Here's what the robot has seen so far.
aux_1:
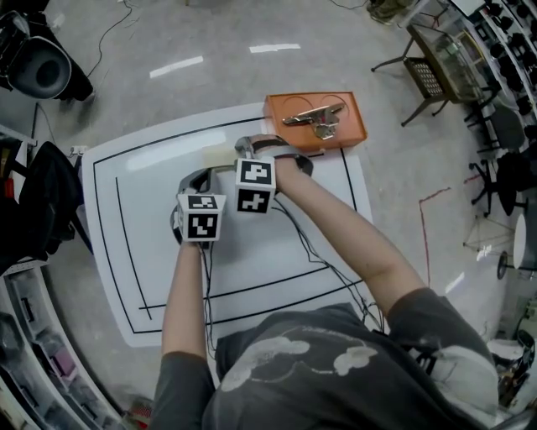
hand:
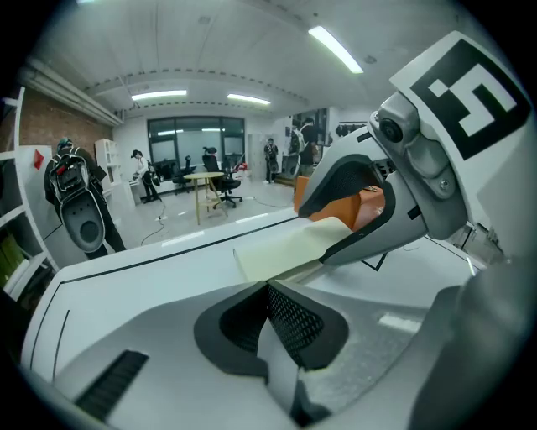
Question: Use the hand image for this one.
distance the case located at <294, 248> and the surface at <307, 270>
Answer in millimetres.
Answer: 28 millimeters

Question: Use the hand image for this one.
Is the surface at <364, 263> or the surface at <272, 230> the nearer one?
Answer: the surface at <364, 263>

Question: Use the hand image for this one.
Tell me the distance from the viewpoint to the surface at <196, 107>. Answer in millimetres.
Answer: 3102 millimeters

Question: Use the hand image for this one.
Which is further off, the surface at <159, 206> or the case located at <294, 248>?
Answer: the surface at <159, 206>

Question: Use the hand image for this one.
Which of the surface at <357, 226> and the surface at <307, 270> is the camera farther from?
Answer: the surface at <357, 226>

